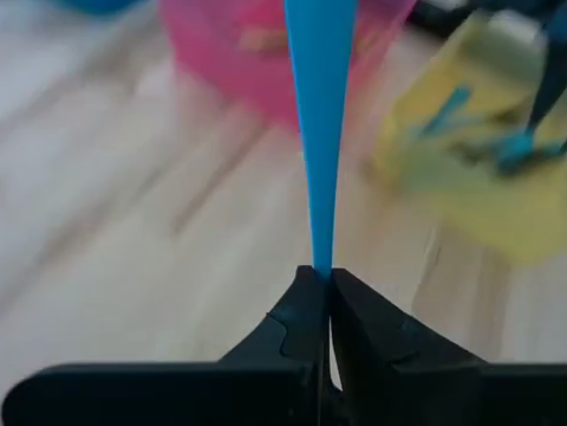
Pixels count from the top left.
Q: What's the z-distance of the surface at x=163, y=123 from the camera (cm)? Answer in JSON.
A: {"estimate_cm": 34.0}
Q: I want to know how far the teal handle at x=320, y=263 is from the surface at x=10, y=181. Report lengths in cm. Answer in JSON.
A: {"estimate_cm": 28.2}
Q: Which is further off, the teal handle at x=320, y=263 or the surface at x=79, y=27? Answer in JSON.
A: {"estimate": "surface at x=79, y=27"}
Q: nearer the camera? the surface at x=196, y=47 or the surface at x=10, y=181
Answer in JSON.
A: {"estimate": "surface at x=10, y=181"}
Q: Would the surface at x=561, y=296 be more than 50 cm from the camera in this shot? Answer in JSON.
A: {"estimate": false}
